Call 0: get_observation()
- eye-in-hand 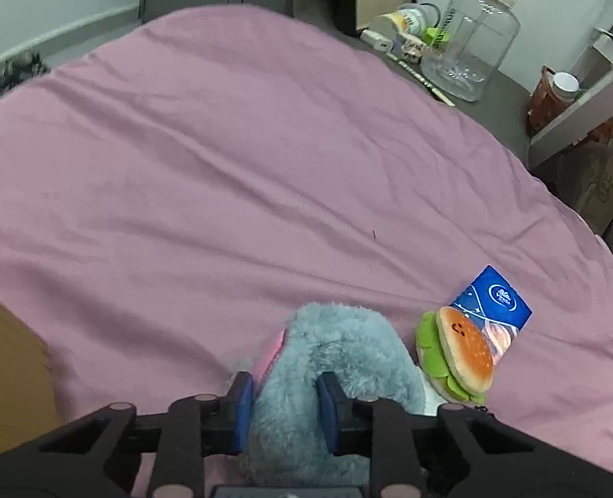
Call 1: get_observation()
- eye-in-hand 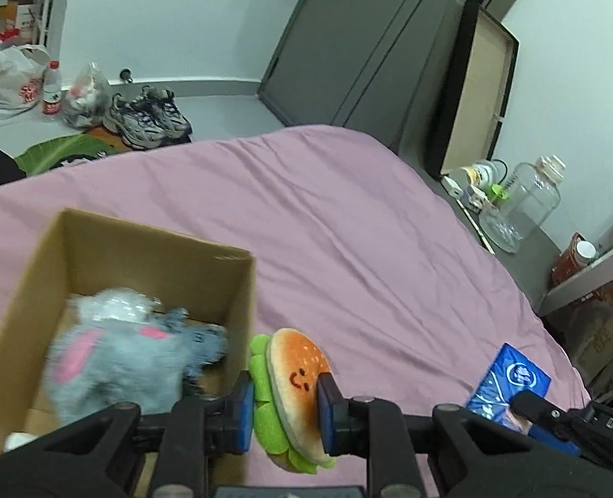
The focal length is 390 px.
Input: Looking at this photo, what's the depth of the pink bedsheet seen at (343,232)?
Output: roughly 46.4cm
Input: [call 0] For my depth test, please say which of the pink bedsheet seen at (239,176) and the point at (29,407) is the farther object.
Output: the pink bedsheet seen at (239,176)
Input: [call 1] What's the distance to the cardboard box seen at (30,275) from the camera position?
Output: roughly 19.4cm
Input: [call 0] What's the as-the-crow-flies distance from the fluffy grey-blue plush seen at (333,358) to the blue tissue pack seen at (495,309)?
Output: roughly 15.3cm
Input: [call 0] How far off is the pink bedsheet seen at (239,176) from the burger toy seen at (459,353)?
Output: roughly 17.9cm
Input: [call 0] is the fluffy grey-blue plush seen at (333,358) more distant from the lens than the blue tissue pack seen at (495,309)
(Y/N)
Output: N
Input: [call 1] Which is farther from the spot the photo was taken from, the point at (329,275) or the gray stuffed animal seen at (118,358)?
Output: the point at (329,275)
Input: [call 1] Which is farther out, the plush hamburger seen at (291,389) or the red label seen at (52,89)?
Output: the red label
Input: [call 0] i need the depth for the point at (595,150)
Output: roughly 60.3cm
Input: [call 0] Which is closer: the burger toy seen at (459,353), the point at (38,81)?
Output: the burger toy seen at (459,353)
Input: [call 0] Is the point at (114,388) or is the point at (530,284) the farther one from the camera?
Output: the point at (530,284)
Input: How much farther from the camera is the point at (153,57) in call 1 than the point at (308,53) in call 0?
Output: 78.6cm
